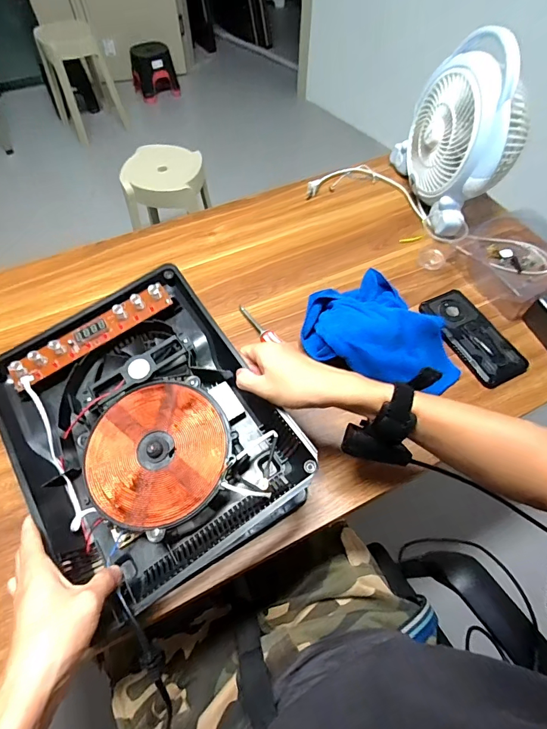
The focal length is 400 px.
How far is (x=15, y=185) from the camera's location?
2124 millimetres

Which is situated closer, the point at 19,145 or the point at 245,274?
the point at 245,274

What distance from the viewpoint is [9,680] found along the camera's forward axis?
0.896ft

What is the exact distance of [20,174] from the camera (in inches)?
84.33

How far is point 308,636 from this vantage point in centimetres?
53.5

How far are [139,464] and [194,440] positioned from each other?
62 millimetres

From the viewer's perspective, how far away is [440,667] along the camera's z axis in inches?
15.01

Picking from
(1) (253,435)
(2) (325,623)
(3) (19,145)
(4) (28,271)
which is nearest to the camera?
(1) (253,435)

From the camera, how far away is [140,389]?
1.499 ft

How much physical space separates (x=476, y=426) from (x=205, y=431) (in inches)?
10.58

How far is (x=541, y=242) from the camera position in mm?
717

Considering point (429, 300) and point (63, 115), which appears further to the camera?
point (63, 115)

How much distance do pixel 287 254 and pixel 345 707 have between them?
2.028ft

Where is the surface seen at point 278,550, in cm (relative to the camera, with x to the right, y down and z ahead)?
(0.6, 21.8, 46.2)

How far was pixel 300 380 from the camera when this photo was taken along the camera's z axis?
40.1 cm

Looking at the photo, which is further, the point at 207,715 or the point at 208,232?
the point at 208,232

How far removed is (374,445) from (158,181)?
1250 mm

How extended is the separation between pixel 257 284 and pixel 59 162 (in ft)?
7.083

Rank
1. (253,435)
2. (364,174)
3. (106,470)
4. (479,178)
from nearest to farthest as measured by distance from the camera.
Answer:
(106,470) < (253,435) < (479,178) < (364,174)

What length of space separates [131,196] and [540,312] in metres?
1.211

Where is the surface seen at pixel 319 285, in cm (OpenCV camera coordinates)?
(7.7, -13.3, 66.3)

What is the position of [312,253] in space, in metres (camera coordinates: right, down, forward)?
(0.070, -0.198, 0.703)

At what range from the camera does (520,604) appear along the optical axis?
50.7 centimetres
